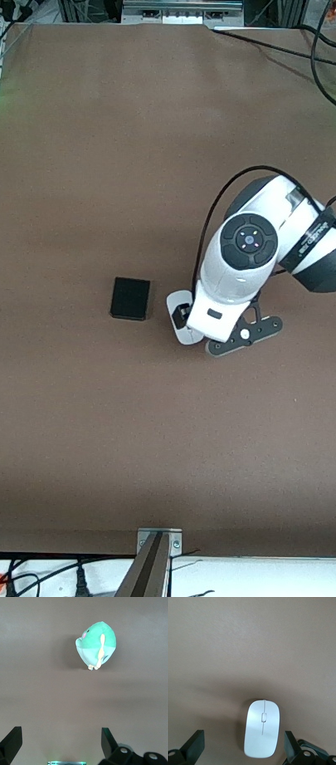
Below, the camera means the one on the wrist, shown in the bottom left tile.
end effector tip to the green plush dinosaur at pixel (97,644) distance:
277 millimetres
